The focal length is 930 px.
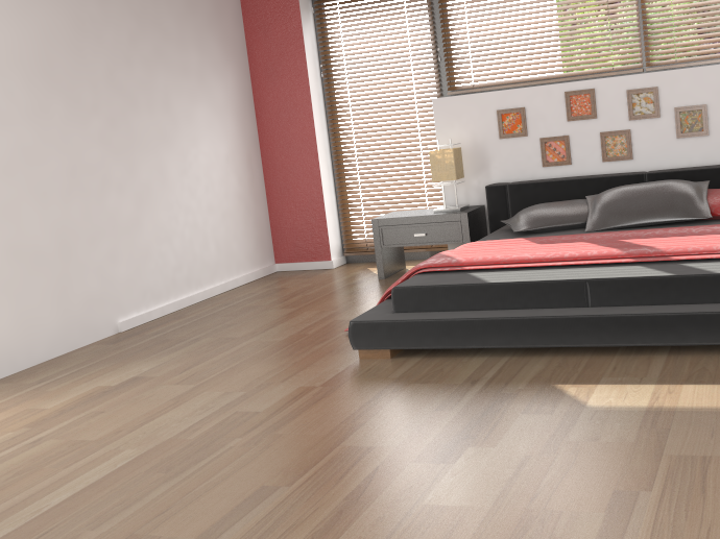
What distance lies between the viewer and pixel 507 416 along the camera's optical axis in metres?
3.28

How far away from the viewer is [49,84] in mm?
5260

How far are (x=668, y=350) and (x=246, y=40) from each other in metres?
4.47

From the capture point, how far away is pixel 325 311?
5569 mm

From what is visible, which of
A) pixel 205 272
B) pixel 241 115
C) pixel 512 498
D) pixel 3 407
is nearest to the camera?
pixel 512 498

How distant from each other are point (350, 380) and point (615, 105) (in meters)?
3.03

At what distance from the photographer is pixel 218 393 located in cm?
408

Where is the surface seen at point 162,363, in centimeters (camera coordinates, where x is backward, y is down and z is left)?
(-477, 47, 99)

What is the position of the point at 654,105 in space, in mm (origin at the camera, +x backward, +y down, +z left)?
(-5855, -1062, -1912)

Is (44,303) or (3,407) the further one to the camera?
(44,303)

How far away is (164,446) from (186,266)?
9.81 feet

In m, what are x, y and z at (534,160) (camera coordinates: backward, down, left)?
(-6.26, -0.75, -1.20)

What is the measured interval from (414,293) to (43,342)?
2.16 meters

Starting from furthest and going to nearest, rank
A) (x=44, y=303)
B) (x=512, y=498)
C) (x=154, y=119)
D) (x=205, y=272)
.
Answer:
(x=205, y=272) > (x=154, y=119) > (x=44, y=303) > (x=512, y=498)

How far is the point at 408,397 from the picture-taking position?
12.0ft

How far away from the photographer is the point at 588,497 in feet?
8.32

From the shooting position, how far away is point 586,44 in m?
6.29

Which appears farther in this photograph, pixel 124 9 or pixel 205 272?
pixel 205 272

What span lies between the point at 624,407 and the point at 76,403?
7.86 ft

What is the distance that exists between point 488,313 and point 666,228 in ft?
4.33

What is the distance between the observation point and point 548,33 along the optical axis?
6.39m

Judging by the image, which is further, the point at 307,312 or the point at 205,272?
the point at 205,272

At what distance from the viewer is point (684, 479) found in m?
2.57
